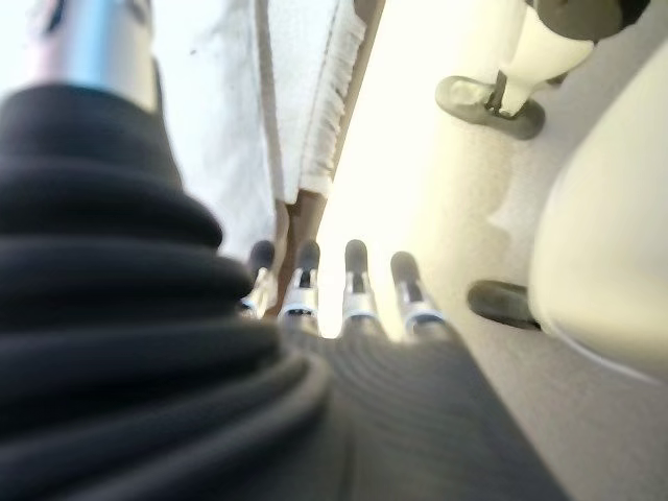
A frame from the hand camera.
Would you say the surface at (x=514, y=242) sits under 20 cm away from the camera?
No.

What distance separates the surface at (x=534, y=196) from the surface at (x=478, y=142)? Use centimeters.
13 cm.

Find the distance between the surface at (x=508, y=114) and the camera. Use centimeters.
51 cm.

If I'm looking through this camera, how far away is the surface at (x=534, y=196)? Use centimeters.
50 cm.

